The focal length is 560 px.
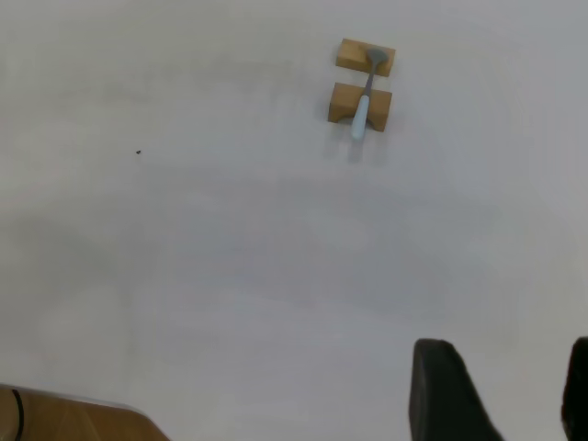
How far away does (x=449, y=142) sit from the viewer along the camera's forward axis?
58.0cm

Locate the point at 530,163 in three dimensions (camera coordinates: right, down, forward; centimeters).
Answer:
(24.3, -6.3, 57.1)

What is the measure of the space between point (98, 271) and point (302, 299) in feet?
0.599

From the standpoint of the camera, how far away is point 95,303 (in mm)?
484

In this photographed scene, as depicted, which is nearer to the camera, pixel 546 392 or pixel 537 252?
pixel 546 392

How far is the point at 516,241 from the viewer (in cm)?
52.8

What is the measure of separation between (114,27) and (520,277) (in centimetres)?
50.8

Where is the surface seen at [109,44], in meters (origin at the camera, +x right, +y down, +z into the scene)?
(-0.201, -0.202, 0.628)

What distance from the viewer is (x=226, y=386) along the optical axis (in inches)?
17.90

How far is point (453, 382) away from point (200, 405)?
377 millimetres

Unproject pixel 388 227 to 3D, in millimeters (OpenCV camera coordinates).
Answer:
(93, 1, 530)

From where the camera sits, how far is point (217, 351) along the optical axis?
468 mm

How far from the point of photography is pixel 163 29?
0.642 m

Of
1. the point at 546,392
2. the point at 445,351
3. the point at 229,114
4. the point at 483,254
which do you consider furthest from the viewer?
the point at 229,114

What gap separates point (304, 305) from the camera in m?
0.490

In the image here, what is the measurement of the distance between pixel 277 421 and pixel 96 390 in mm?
146

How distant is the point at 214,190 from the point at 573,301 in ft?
1.126

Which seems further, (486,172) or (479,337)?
(486,172)

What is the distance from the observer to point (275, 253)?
0.513 m

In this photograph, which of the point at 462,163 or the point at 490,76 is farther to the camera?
the point at 490,76

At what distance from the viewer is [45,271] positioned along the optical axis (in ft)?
1.630

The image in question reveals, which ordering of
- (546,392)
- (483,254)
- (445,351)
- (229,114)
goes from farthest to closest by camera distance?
(229,114) → (483,254) → (546,392) → (445,351)

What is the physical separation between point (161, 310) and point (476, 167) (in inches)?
13.26
